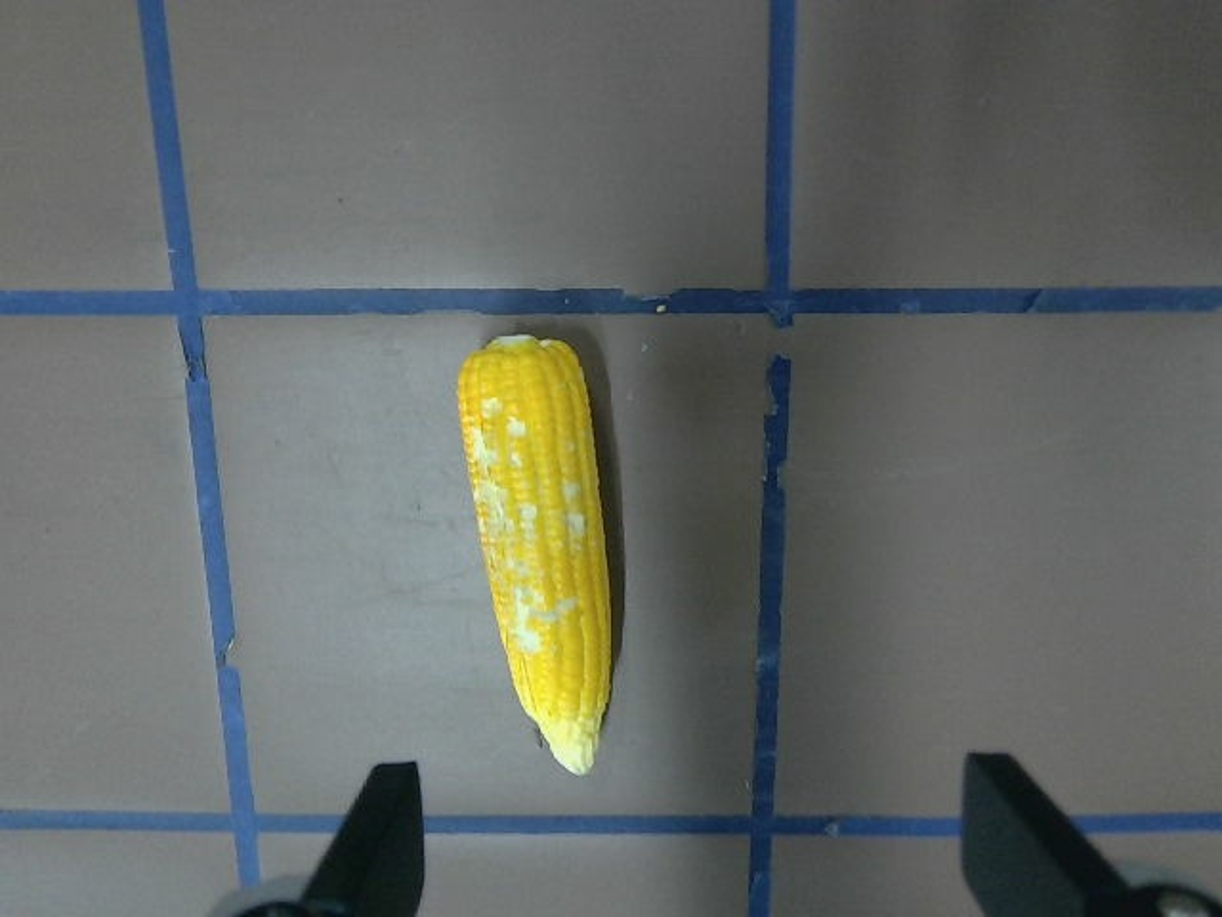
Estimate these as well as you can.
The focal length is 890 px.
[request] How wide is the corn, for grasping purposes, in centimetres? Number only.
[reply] 4.6
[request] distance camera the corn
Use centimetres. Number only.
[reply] 31.8
